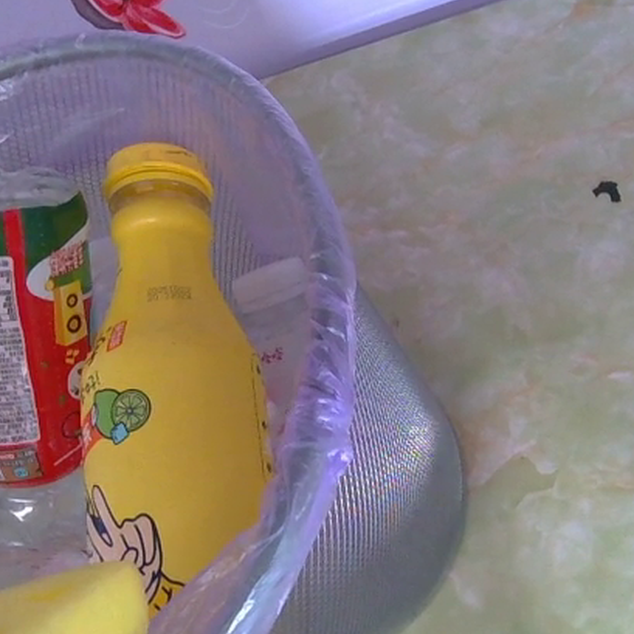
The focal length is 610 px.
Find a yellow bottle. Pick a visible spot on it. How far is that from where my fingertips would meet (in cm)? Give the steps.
Where the fingertips would meet: pixel (412, 583), depth ≈ 9.3 cm
Yellow bottle: pixel (177, 468), depth ≈ 19.7 cm
Forward = object depth − fingertip depth = 19.7 − 9.3 = 10.4 cm
Right of the fingertips ≈ -7.5 cm
Down from the fingertips ≈ 0.3 cm
Total distance = √(forward² + right² + down²) = √(10.4² + (-7.5)² + 0.3²) = 12.8 cm
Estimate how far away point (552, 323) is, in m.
0.42
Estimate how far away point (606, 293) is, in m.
0.42
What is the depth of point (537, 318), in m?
0.42
